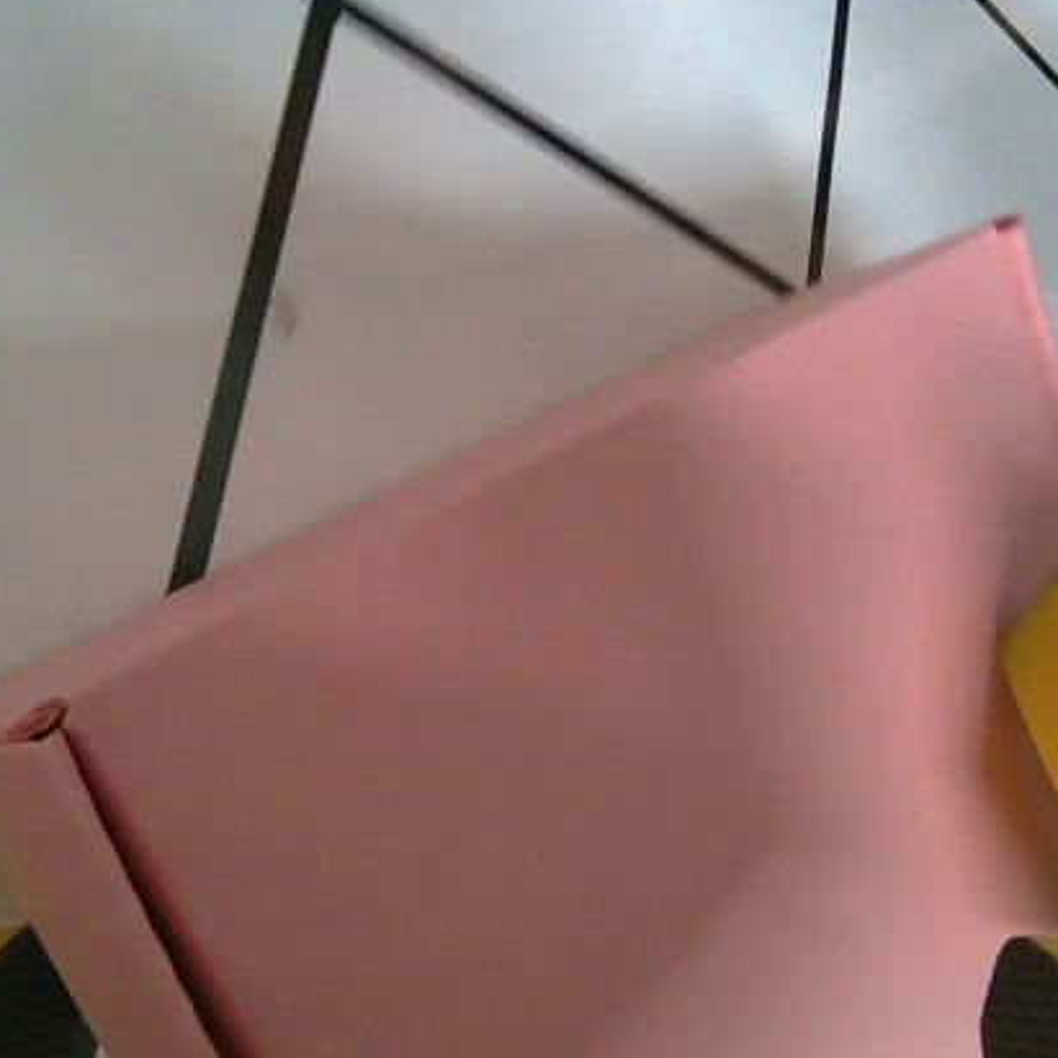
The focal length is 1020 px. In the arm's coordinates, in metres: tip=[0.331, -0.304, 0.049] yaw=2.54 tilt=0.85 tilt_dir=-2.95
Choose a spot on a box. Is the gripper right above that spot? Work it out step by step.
Box: pixel (575, 812)
Spot straight below the gripper: (518, 976)
Gap right in the picture ~ 0.006 m
Gap up in the picture ~ 0.015 m
Picture right, in the arm's axes = (cos(yaw), sin(yaw)) = (cos(2.54), sin(2.54)) = (-0.824, 0.566)
Picture up, in the arm's axes = (-sin(yaw), cos(yaw)) = (-0.566, -0.824)
Move = gap right * picture right + gap up * picture up = 0.006 * (-0.824, 0.566) + 0.015 * (-0.566, -0.824) = (-0.013, -0.009) m
Goal = tip + move = (0.331, -0.304) + (-0.013, -0.009) = (0.318, -0.313) m
Distance to move = sqrt((-0.013)**2 + (-0.009)**2) = 0.016 m
Lined up (within 0.02 m)? 0.016 < 0.02, so yes
